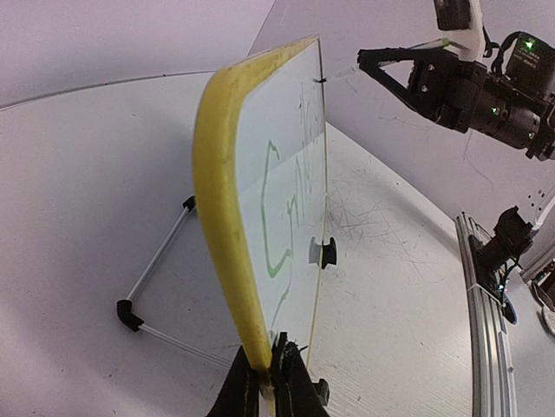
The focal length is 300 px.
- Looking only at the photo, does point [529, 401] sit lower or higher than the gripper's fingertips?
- lower
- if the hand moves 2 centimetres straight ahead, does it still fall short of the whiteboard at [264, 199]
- no
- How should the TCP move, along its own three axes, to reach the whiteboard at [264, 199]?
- 0.2 centimetres left, 5.4 centimetres up, 0.9 centimetres forward
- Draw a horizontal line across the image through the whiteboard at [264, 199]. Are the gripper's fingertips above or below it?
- below
